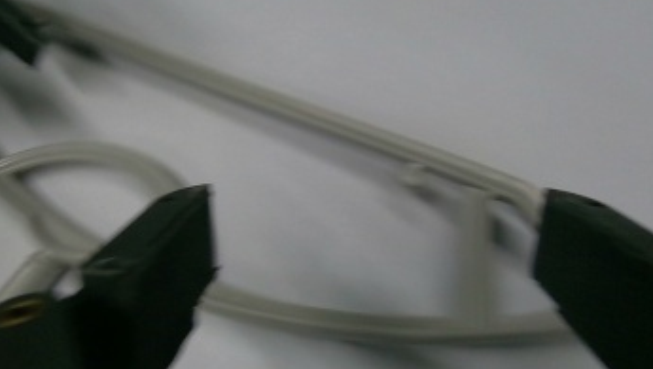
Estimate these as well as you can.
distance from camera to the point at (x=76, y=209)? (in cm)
~18.4 cm
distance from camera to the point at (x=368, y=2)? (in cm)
~23.6 cm
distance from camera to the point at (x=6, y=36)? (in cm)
~18.7 cm
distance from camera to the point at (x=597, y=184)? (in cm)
~16.6 cm
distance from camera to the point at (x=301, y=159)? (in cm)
~18.6 cm
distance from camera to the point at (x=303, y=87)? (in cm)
~20.7 cm
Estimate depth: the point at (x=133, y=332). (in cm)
~6.3 cm
